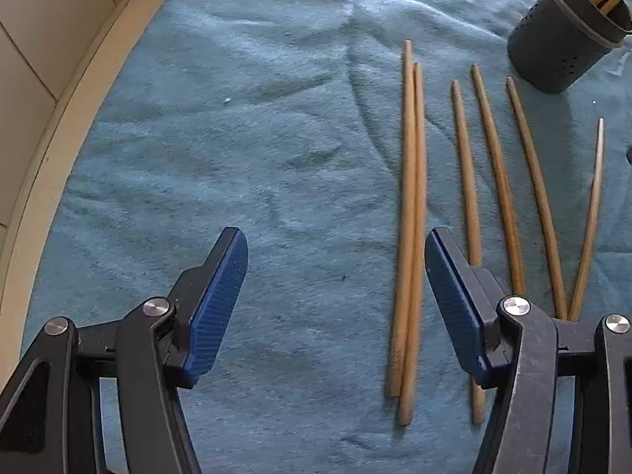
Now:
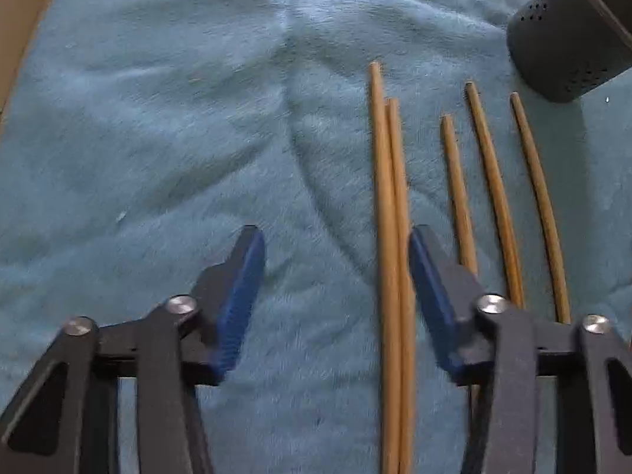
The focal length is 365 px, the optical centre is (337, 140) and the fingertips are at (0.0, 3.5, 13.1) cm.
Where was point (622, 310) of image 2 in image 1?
[612, 271]
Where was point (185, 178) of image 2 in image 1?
[276, 86]
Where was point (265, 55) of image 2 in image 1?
[335, 27]
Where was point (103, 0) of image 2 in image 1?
out of view
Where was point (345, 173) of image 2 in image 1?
[383, 101]
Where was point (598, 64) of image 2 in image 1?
[571, 56]
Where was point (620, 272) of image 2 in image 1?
[608, 238]
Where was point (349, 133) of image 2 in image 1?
[387, 78]
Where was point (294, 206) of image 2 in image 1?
[347, 114]
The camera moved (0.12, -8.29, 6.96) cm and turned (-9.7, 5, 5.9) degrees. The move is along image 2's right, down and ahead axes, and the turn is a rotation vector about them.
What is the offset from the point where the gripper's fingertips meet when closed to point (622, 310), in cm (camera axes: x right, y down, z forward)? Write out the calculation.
Same point in image 1: (612, 271)
Lens distortion: too large to triangulate
Estimated depth ~ 19.1 cm
Right of the camera ~ 21.9 cm
Down from the camera ~ 13.0 cm
From the fingertips = (right, down, depth) - fingertips = (21.9, 13.0, 19.1) - (0.0, 3.5, 13.1) = (21.9, 9.5, 6.0) cm
Between the fingers? no
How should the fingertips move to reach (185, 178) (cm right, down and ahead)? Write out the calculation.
Same point in image 1: (276, 86)
Lens distortion: small
Corrected for the turn = (276, 86) rotated by (9.7, -5, -5.9) degrees = (231, 28)
Disparity in y = 28 - 178 = -150 px
Pixels from centre = 28 - 140 = -112 px
Depth = (focal length * move down - pixels from centre * move ahead) / disparity = (365 * (-8.29) - (-112) * 6.96) / (-150) = (-3025.85 - (-779.52)) / (-150) = -2246.33 / (-150) = 15.0 cm
Right of the camera ~ -6.7 cm
Down from the camera ~ 1.7 cm
From the fingertips = (right, down, depth) - fingertips = (-6.7, 1.7, 15.0) - (0.0, 3.5, 13.1) = (-6.7, -1.8, 1.9) cm
Between the fingers? no
